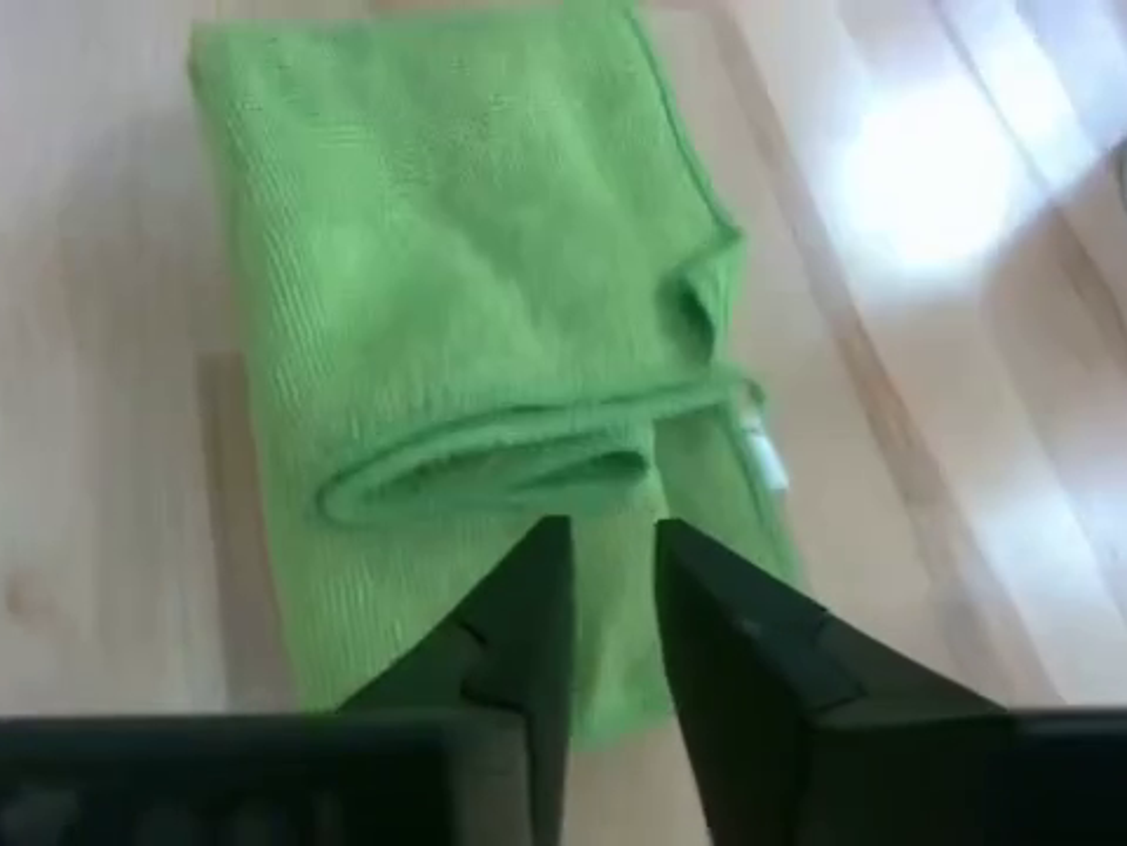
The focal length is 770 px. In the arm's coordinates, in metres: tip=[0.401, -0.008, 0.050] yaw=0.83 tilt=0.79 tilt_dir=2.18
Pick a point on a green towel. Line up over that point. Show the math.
Green towel: at (456, 435)
Going straight down, the gripper lands at: (545, 622)
Gap right in the picture ~ -0.023 m
Gap up in the picture ~ 0.028 m
Picture right, in the arm's axes = (cos(yaw), sin(yaw)) = (cos(0.83), sin(0.83)) = (0.675, 0.738)
Picture up, in the arm's axes = (-sin(yaw), cos(yaw)) = (-0.738, 0.675)
Move = gap right * picture right + gap up * picture up = -0.023 * (0.675, 0.738) + 0.028 * (-0.738, 0.675) = (-0.036, 0.002) m
Target = tip + move = (0.401, -0.008) + (-0.036, 0.002) = (0.365, -0.006) m
Distance to move = sqrt((-0.036)**2 + 0.002**2) = 0.036 m
Lined up before moving (within 0.02 m)? 0.036 >= 0.02, so no
